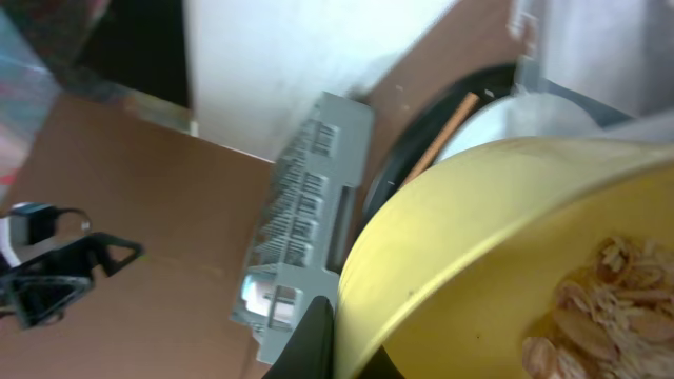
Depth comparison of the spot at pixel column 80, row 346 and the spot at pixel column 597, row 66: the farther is the spot at pixel column 80, row 346.
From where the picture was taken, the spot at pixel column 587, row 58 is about 16 cm away.
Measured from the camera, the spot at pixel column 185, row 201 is 112 cm away.
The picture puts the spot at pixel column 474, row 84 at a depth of 34 cm.
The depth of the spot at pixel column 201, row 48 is 71 cm.
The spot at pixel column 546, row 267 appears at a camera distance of 12 cm.
